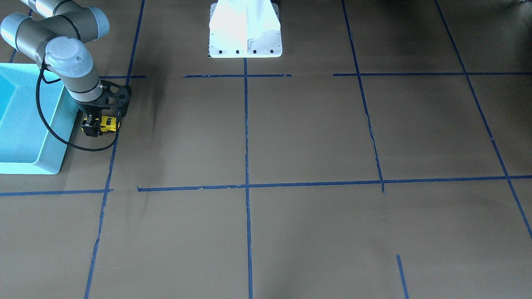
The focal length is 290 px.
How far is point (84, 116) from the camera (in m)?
0.897
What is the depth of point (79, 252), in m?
0.740
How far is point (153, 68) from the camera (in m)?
0.992
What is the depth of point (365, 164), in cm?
88.0
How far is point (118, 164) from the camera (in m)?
0.844
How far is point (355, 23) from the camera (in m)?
1.122
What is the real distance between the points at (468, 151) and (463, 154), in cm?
2.0
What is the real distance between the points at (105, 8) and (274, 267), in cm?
111.4
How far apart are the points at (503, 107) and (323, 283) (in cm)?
86.7
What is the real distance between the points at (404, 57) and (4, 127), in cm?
135.5
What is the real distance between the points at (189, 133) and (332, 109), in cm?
47.3
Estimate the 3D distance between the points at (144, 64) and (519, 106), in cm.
131.1
